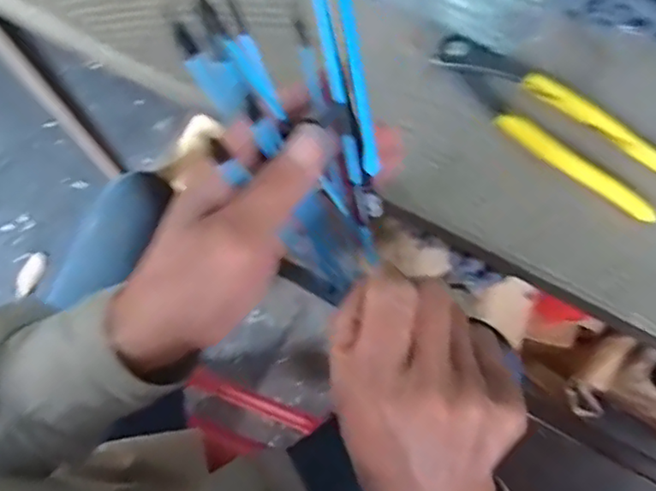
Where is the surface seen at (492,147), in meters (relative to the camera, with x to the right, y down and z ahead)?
(0.101, -0.061, 0.369)

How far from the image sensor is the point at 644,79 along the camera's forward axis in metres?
0.399

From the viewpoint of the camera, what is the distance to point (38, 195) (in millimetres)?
1138

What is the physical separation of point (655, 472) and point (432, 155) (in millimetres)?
847

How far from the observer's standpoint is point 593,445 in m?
1.018

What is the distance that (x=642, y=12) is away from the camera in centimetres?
38.4

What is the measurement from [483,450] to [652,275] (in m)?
0.196

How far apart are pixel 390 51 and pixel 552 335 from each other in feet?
2.425

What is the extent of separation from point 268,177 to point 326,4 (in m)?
0.075

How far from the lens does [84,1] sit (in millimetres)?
379

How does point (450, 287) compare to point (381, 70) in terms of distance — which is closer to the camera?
point (381, 70)

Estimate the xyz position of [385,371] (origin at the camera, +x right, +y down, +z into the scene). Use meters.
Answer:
(0.022, 0.049, 0.236)

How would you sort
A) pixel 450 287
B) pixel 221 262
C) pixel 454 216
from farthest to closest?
pixel 450 287 > pixel 454 216 > pixel 221 262

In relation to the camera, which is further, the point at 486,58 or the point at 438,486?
the point at 486,58

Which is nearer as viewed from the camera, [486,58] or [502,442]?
[502,442]

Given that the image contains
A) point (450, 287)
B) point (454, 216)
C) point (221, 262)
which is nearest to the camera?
point (221, 262)

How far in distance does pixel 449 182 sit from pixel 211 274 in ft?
0.610

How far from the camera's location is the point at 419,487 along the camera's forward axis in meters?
0.255

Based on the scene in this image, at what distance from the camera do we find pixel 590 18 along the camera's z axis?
389 mm

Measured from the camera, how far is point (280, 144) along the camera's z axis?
0.250 m

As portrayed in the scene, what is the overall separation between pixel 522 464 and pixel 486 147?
2.959 feet

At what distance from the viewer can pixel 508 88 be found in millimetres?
374

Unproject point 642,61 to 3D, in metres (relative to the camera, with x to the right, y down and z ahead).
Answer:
(0.209, -0.123, 0.399)
